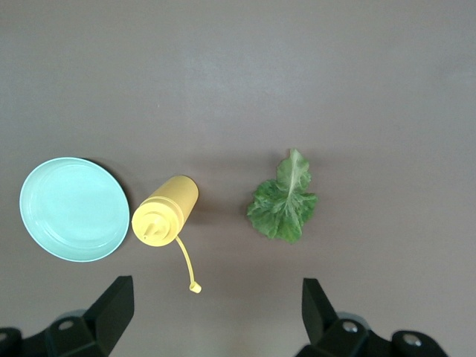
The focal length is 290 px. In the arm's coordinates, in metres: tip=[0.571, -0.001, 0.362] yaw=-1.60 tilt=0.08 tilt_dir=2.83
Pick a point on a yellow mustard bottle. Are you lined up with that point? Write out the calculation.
Yellow mustard bottle: pixel (161, 216)
Spot straight below the gripper: (236, 174)
Gap right in the picture ≈ -0.091 m
Gap up in the picture ≈ -0.023 m
Picture right, in the arm's axes = (cos(yaw), sin(yaw)) = (cos(-1.60), sin(-1.60)) = (-0.029, -1.000)
Picture up, in the arm's axes = (-sin(yaw), cos(yaw)) = (1.000, -0.029)
Move = gap right * picture right + gap up * picture up = -0.091 * (-0.029, -1.000) + (-0.023) * (1.000, -0.029) = (-0.020, 0.092) m
Goal = tip + move = (0.571, -0.001) + (-0.020, 0.092) = (0.551, 0.091) m
Distance to move = sqrt((-0.020)^2 + 0.092^2) = 0.094 m
Lined up (within 0.02 m)? 0.094 >= 0.02, so no
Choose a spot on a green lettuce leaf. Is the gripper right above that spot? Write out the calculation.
Green lettuce leaf: pixel (281, 207)
Spot straight below the gripper: (236, 174)
Gap right in the picture ≈ 0.081 m
Gap up in the picture ≈ -0.059 m
Picture right, in the arm's axes = (cos(yaw), sin(yaw)) = (cos(-1.60), sin(-1.60)) = (-0.029, -1.000)
Picture up, in the arm's axes = (-sin(yaw), cos(yaw)) = (1.000, -0.029)
Move = gap right * picture right + gap up * picture up = 0.081 * (-0.029, -1.000) + (-0.059) * (1.000, -0.029) = (-0.061, -0.079) m
Goal = tip + move = (0.571, -0.001) + (-0.061, -0.079) = (0.510, -0.080) m
Distance to move = sqrt((-0.061)^2 + (-0.079)^2) = 0.100 m
Lined up (within 0.02 m)? 0.100 >= 0.02, so no
